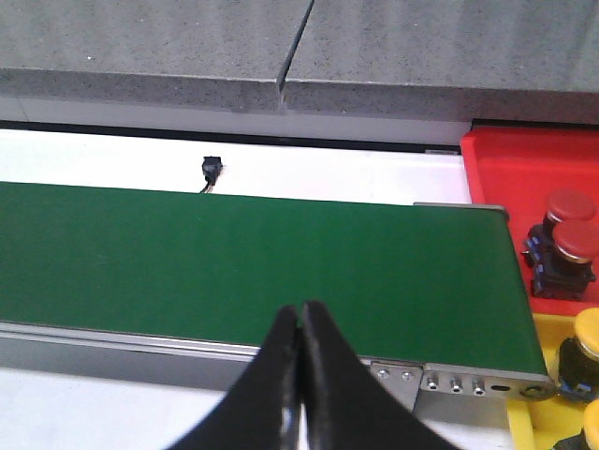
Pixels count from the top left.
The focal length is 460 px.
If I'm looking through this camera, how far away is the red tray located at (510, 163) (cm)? 54 centimeters
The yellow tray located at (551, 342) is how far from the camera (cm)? 37 centimeters
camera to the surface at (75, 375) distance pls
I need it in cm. 38 centimeters
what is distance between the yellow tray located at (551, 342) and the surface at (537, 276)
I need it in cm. 6 centimeters
